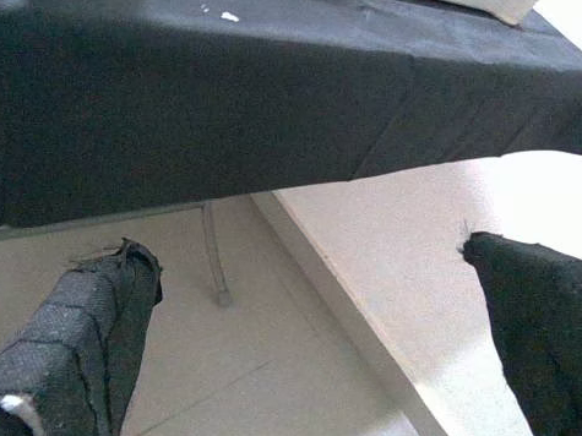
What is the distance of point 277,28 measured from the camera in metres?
0.248

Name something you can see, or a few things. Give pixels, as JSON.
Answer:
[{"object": "metal table leg", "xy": [215, 262]}]

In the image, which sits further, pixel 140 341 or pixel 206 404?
pixel 206 404

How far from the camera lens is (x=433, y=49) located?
0.346 metres

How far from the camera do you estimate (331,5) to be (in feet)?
1.022

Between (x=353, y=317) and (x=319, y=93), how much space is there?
0.818 m

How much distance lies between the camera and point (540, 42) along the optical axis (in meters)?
0.529

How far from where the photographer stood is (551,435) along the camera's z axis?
0.076 m

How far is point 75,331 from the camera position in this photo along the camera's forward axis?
0.066 metres

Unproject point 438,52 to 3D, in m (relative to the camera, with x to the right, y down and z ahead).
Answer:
(0.104, -0.117, 0.350)

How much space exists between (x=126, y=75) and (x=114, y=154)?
38 mm

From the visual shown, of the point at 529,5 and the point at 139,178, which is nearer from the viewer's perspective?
the point at 139,178

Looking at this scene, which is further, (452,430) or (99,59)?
(452,430)

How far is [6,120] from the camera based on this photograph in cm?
17.8

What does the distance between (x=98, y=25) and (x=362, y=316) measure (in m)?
0.916

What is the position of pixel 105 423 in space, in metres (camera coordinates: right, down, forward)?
(-0.028, 0.031, 0.073)

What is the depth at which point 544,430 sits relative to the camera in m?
0.078
